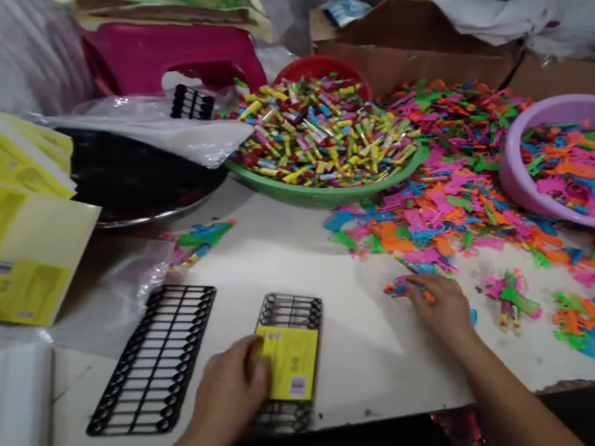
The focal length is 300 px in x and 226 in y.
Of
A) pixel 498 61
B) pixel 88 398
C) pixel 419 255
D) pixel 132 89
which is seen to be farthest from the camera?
pixel 498 61

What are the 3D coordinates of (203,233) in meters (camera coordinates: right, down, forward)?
(-0.149, 0.023, 0.529)

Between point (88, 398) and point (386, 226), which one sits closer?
point (88, 398)

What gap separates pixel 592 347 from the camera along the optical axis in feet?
1.244

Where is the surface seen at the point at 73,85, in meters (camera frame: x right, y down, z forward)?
(-0.401, -0.333, 0.639)

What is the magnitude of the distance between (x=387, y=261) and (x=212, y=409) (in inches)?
13.38

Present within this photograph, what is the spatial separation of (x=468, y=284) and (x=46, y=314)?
1.979ft

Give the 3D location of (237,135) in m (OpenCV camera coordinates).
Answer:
(-0.076, -0.154, 0.423)

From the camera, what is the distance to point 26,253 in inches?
16.98

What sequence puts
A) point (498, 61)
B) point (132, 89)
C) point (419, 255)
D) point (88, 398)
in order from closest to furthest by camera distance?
point (88, 398), point (419, 255), point (132, 89), point (498, 61)

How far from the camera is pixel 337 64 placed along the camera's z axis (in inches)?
26.35

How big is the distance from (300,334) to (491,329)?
0.292m

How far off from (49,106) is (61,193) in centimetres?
27.7

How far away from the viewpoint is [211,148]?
410 mm

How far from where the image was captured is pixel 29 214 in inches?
16.87

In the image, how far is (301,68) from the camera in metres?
0.676

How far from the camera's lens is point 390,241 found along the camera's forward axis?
1.665 feet

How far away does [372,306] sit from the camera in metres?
0.440

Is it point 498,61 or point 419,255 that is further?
point 498,61

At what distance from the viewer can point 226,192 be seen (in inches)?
22.83

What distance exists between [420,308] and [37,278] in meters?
0.482

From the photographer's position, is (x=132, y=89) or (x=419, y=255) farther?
(x=132, y=89)

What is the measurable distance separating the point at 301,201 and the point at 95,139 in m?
0.275
